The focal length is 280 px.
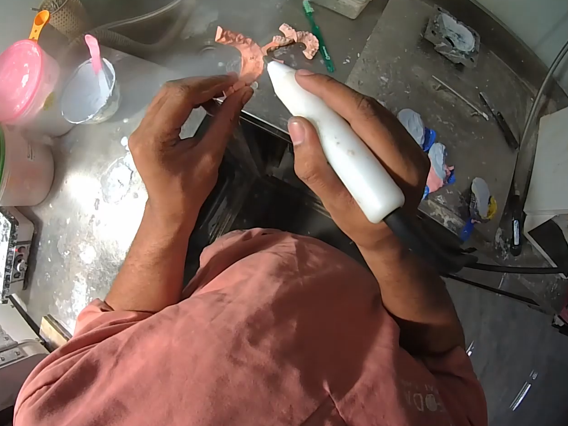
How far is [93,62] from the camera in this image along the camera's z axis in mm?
364

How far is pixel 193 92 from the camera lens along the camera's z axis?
0.179 metres

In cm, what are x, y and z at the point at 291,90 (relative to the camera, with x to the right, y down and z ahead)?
(0.6, -7.9, 16.8)

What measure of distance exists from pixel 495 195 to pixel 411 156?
18.42 inches

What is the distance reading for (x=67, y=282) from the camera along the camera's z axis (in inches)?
17.70

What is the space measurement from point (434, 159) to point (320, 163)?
0.359 metres

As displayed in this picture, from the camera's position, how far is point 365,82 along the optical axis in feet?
1.469

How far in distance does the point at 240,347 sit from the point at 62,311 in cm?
54.2

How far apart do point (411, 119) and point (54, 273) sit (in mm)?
771

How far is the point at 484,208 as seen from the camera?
41.7 centimetres

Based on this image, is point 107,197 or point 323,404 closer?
point 323,404

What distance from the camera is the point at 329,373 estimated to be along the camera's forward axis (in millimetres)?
173

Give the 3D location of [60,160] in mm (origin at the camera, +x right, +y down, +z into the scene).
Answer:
(-476, -109, 451)

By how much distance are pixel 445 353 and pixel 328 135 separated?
0.293 metres

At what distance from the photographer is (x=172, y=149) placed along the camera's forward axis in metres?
0.190

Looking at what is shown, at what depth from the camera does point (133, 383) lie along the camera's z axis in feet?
0.446

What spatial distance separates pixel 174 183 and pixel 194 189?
20mm

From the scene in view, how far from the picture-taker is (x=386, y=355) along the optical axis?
196mm

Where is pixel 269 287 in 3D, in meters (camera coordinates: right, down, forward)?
(-0.013, 0.068, 0.249)
